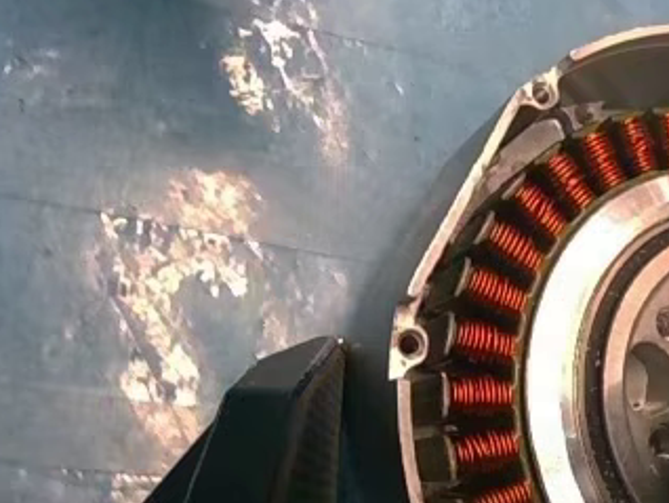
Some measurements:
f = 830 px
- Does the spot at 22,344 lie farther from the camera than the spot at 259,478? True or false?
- True
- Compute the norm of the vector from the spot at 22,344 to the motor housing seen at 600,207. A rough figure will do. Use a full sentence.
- Taking depth into account, the spot at 22,344 and the motor housing seen at 600,207 are 8 centimeters apart.
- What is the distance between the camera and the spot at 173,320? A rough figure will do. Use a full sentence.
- From the lens, the spot at 173,320 is about 11 centimeters away.
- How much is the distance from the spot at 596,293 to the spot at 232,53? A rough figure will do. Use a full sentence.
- The spot at 232,53 lies at a distance from the spot at 596,293 of about 6 centimeters.
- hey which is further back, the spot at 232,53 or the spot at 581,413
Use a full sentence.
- Of the spot at 232,53 and the spot at 581,413, the one sitting further away is the spot at 232,53.
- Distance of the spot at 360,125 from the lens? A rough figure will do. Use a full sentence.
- Looking through the camera, the spot at 360,125 is about 13 centimeters away.
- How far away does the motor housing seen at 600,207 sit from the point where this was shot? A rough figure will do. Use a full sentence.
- The motor housing seen at 600,207 sits 11 centimeters from the camera.
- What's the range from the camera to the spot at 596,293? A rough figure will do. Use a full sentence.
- Relative to the camera, the spot at 596,293 sits at a depth of 10 centimeters.
